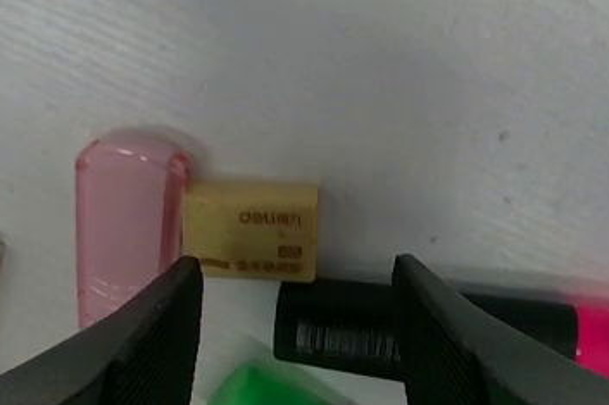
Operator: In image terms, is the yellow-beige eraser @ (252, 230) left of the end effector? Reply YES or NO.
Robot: YES
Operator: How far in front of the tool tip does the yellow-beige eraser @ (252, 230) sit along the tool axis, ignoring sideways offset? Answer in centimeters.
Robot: About 1.1 cm
